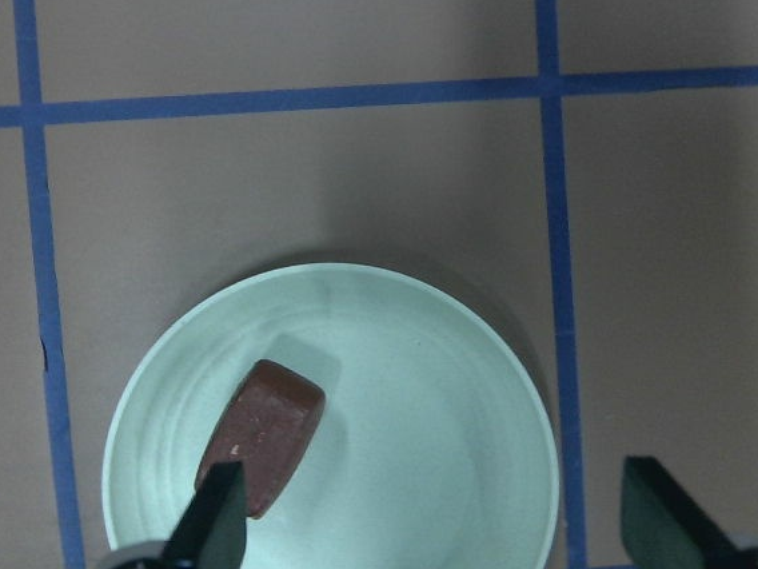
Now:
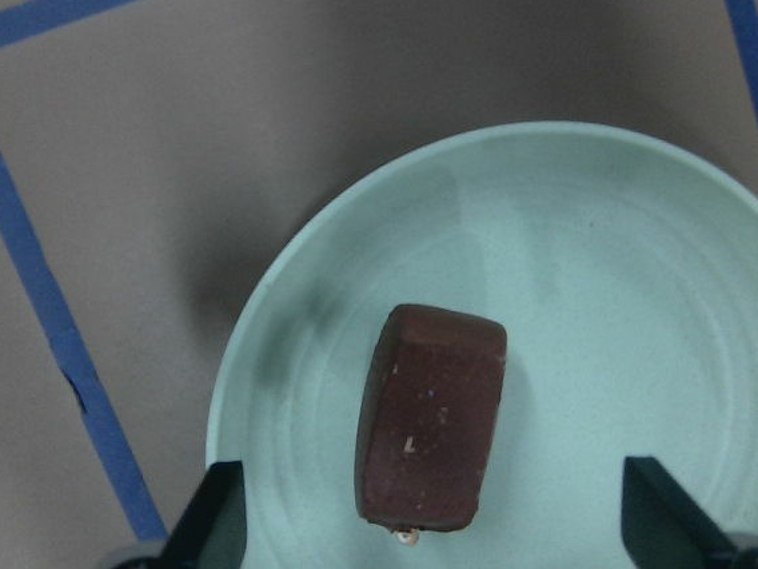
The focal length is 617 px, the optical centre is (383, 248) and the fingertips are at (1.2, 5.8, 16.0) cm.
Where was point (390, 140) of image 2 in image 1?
[301, 250]
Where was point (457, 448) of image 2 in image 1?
[266, 461]
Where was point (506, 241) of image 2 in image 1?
[358, 338]
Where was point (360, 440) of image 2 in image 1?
[209, 440]
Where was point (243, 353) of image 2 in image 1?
[156, 362]
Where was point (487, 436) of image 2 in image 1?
[292, 461]
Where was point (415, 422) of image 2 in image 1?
[243, 436]
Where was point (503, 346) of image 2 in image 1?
[322, 407]
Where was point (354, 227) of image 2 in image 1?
[254, 300]
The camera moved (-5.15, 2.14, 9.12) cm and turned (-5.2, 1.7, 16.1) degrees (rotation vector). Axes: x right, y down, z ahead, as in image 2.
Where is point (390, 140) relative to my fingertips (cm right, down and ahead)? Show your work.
In image 1: (301, 250)
Lens distortion: small
Without the rotation = (301, 250) rotated by (5.2, -1.7, -16.1) degrees = (278, 220)
Parallax in x = 278 − 390 = -112 px
Pixels from centre = 278 − 383 = -105 px
Depth = (focal length × move right − pixels from centre × move ahead) / parallax = (617 × (-5.15) − (-105) × 9.12) / (-112) = (-3177.55 − (-957.6)) / (-112) = -2219.95 / (-112) = 19.8 cm
Right of the camera = (x − centre x) × depth / focal length = (390 − 383) × 19.8 / 617 = 0.2 cm
Down from the camera = (y − centre y) × depth / focal length = (140 − 248) × 19.8 / 617 = -3.5 cm
Offset = (right, down, depth) − fingertips = (0.2, -3.5, 19.8) − (1.2, 5.8, 16.0) = (-1.0, -9.3, 3.8) cm
Between the fingers? no
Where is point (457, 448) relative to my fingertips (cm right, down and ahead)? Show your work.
In image 1: (266, 461)
Lens distortion: small
Without the rotation = (266, 461) rotated by (5.2, -1.7, -16.1) degrees = (305, 427)
Parallax in x = 305 − 457 = -152 px
Pixels from centre = 305 − 383 = -78 px
Depth = (focal length × move right − pixels from centre × move ahead) / parallax = (617 × (-5.15) − (-78) × 9.12) / (-152) = (-3177.55 − (-711.36)) / (-152) = -2466.19 / (-152) = 16.2 cm
Right of the camera = (x − centre x) × depth / focal length = (457 − 383) × 16.2 / 617 = 1.9 cm
Down from the camera = (y − centre y) × depth / focal length = (448 − 248) × 16.2 / 617 = 5.3 cm
Offset = (right, down, depth) − fingertips = (1.9, 5.3, 16.2) − (1.2, 5.8, 16.0) = (0.7, -0.5, 0.2) cm
Between the fingers? yes
